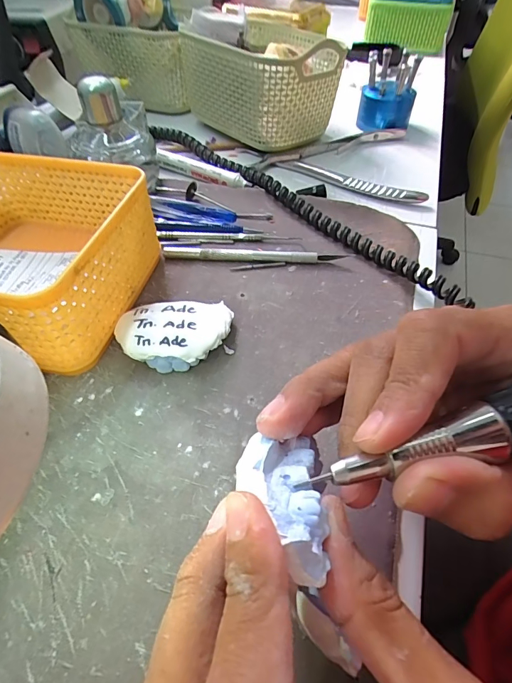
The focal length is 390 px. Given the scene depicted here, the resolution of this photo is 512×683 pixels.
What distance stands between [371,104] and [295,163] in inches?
4.97

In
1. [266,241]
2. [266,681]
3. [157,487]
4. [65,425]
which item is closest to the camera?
[266,681]

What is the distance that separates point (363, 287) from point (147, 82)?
366mm

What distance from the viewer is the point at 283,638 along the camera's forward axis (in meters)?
0.080

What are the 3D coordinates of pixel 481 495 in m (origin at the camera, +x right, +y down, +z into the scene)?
(0.062, 0.042, 0.109)

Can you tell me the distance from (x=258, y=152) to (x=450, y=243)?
1267mm

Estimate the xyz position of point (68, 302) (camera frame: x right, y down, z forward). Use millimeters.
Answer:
(-95, -20, 200)

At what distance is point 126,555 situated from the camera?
171 millimetres

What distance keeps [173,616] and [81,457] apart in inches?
5.08

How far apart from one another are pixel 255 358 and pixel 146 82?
39.2cm

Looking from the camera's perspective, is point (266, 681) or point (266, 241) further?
point (266, 241)

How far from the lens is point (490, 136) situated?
0.915 m

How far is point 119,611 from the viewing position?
0.158 metres

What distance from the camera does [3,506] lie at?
0.078m

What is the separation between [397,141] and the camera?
1.408 feet

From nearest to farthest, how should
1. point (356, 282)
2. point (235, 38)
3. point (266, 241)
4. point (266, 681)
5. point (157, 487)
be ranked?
point (266, 681), point (157, 487), point (356, 282), point (266, 241), point (235, 38)

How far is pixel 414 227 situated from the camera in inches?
13.18

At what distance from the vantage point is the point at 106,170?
0.872 ft

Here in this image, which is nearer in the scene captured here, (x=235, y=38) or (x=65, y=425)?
(x=65, y=425)

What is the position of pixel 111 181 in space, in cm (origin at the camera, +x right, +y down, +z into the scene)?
(-10.0, -11.0, 27.1)

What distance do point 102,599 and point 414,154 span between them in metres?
0.467

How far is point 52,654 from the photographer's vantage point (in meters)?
0.150

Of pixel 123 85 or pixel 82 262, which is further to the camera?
pixel 123 85
